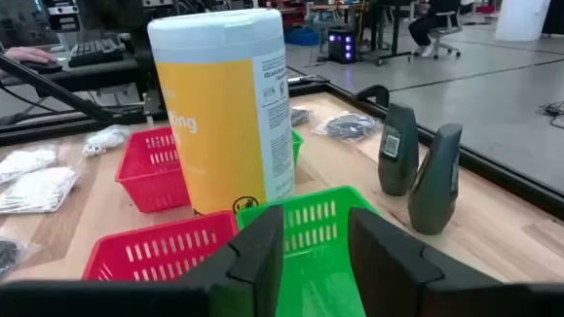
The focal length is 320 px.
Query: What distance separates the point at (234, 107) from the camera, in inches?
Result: ~9.4 in
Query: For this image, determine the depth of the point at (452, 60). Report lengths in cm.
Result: ~469.1 cm
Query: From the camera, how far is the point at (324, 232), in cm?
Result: ~30.5 cm
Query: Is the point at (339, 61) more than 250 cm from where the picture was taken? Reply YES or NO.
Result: YES
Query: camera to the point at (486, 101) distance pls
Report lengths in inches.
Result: ~125.9 in
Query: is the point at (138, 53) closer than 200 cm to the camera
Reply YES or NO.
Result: YES
